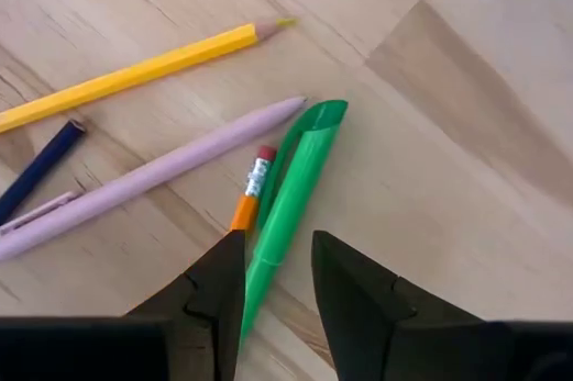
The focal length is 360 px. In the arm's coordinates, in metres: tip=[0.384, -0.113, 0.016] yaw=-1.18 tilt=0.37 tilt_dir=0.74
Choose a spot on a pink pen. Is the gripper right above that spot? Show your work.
Pink pen: at (72, 209)
Going straight down, the gripper lands at: (288, 237)
Error right in the picture ≈ -0.088 m
Error up in the picture ≈ 0.010 m
Picture right, in the arm's axes = (cos(yaw), sin(yaw)) = (cos(-1.18), sin(-1.18)) = (0.381, -0.925)
Picture up, in the arm's axes = (-sin(yaw), cos(yaw)) = (0.925, 0.381)
Move = error right · picture right + error up · picture up = -0.088 · (0.381, -0.925) + 0.010 · (0.925, 0.381) = (-0.024, 0.085) m
New position = tip + move = (0.384, -0.113) + (-0.024, 0.085) = (0.360, -0.028) m
Distance to move = √((-0.024)² + 0.085²) = 0.088 m
Lined up (within 0.02 m)? 0.088 ≥ 0.02, so no
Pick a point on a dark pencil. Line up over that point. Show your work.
Dark pencil: at (63, 143)
Going straight down, the gripper lands at: (288, 237)
Error right in the picture ≈ -0.091 m
Error up in the picture ≈ 0.037 m
Picture right, in the arm's axes = (cos(yaw), sin(yaw)) = (cos(-1.18), sin(-1.18)) = (0.381, -0.925)
Picture up, in the arm's axes = (-sin(yaw), cos(yaw)) = (0.925, 0.381)
Move = error right · picture right + error up · picture up = -0.091 · (0.381, -0.925) + 0.037 · (0.925, 0.381) = (0.000, 0.098) m
New position = tip + move = (0.384, -0.113) + (0.000, 0.098) = (0.384, -0.015) m
Distance to move = √(0.000² + 0.098²) = 0.098 m
Lined up already (within 0.02 m)? 0.098 ≥ 0.02, so no
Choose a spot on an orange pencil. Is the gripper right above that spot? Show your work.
Orange pencil: at (248, 204)
Going straight down, the gripper lands at: (288, 237)
Error right in the picture ≈ -0.016 m
Error up in the picture ≈ 0.012 m
Picture right, in the arm's axes = (cos(yaw), sin(yaw)) = (cos(-1.18), sin(-1.18)) = (0.381, -0.925)
Picture up, in the arm's axes = (-sin(yaw), cos(yaw)) = (0.925, 0.381)
Move = error right · picture right + error up · picture up = -0.016 · (0.381, -0.925) + 0.012 · (0.925, 0.381) = (0.005, 0.019) m
New position = tip + move = (0.384, -0.113) + (0.005, 0.019) = (0.389, -0.094) m
Distance to move = √(0.005² + 0.019²) = 0.01965 m
Lined up (within 0.02 m)? 0.01965 < 0.02, so yes
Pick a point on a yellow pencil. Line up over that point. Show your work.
Yellow pencil: at (248, 34)
Going straight down, the gripper lands at: (288, 237)
Error right in the picture ≈ -0.015 m
Error up in the picture ≈ 0.077 m
Picture right, in the arm's axes = (cos(yaw), sin(yaw)) = (cos(-1.18), sin(-1.18)) = (0.381, -0.925)
Picture up, in the arm's axes = (-sin(yaw), cos(yaw)) = (0.925, 0.381)
Move = error right · picture right + error up · picture up = -0.015 · (0.381, -0.925) + 0.077 · (0.925, 0.381) = (0.066, 0.043) m
New position = tip + move = (0.384, -0.113) + (0.066, 0.043) = (0.450, -0.070) m
Distance to move = √(0.066² + 0.043²) = 0.079 m
Lined up already (within 0.02 m)? 0.079 ≥ 0.02, so no
